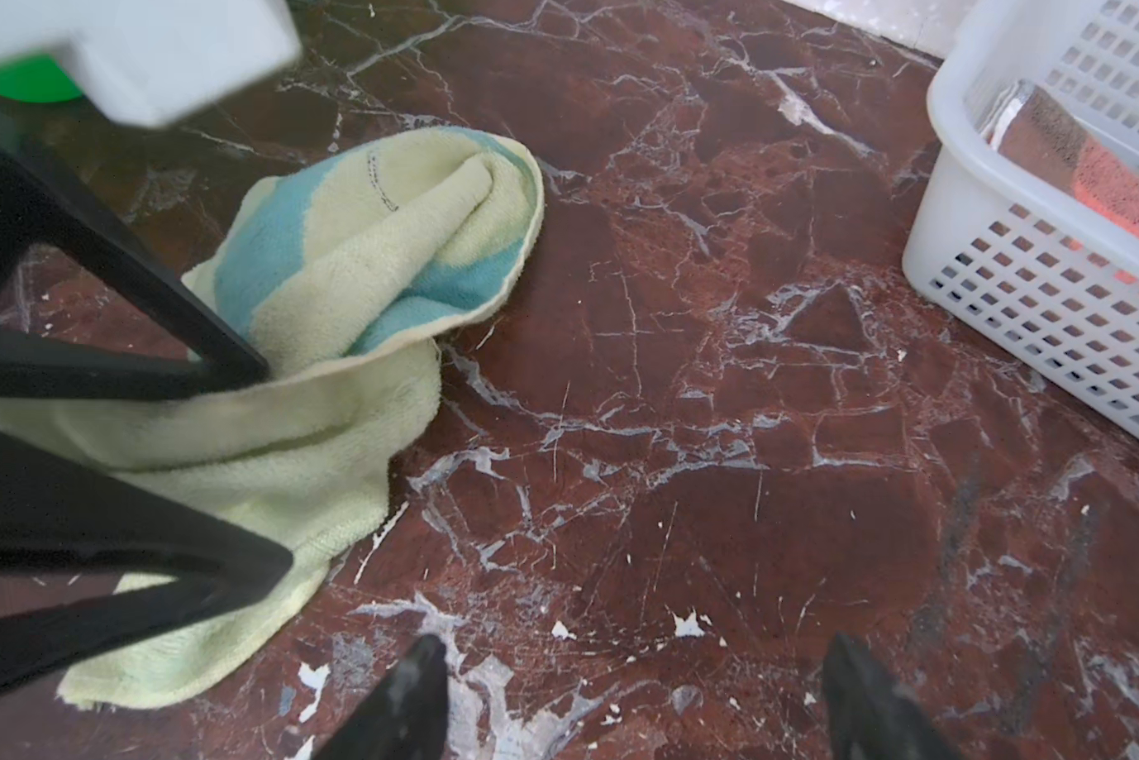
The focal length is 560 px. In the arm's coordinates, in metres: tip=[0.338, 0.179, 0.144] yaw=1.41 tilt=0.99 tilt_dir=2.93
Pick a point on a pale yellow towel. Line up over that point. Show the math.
Pale yellow towel: at (337, 322)
Going straight down, the gripper lands at: (593, 673)
Offset right in the picture ≈ -0.096 m
Offset up in the picture ≈ 0.102 m
Picture right, in the arm's axes = (cos(yaw), sin(yaw)) = (cos(1.41), sin(1.41)) = (0.160, 0.987)
Picture up, in the arm's axes = (-sin(yaw), cos(yaw)) = (-0.987, 0.160)
Move = offset right × picture right + offset up × picture up = -0.096 × (0.160, 0.987) + 0.102 × (-0.987, 0.160) = (-0.116, -0.078) m
Target = tip + move = (0.338, 0.179) + (-0.116, -0.078) = (0.222, 0.101) m
Distance to move = √((-0.116)² + (-0.078)²) = 0.140 m
Lined up before moving (within 0.02 m)? 0.140 ≥ 0.02, so no
